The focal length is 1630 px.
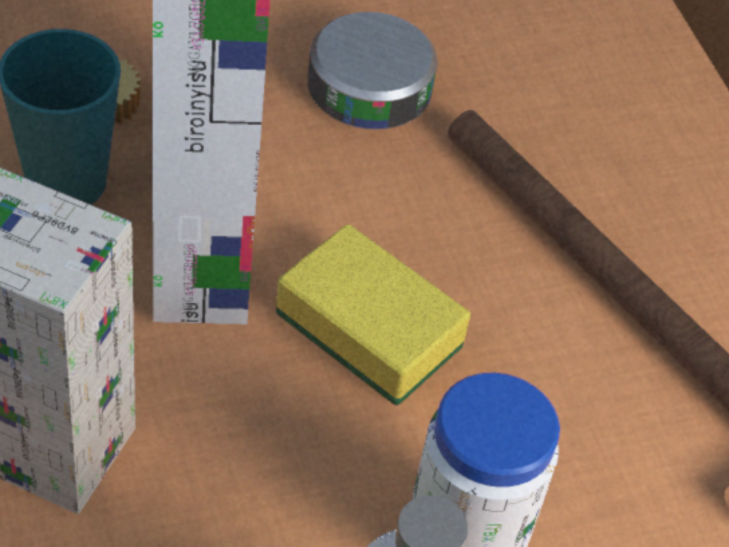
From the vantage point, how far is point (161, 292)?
0.944 meters

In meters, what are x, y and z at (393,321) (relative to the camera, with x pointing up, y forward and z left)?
(-0.027, 0.941, -0.017)

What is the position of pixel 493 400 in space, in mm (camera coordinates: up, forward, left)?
(-62, 805, -64)

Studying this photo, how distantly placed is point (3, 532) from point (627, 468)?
351mm

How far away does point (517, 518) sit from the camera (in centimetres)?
81.2

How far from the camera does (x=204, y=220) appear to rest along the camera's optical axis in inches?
35.28

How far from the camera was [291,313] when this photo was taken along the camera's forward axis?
964mm

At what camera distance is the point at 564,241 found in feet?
3.337

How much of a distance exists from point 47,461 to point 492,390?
23.7 cm

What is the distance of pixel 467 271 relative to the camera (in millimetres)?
1015

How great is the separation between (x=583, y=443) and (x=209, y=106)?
297mm

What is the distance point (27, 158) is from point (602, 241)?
354 millimetres

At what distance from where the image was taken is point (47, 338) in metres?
0.762

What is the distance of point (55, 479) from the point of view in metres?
0.859
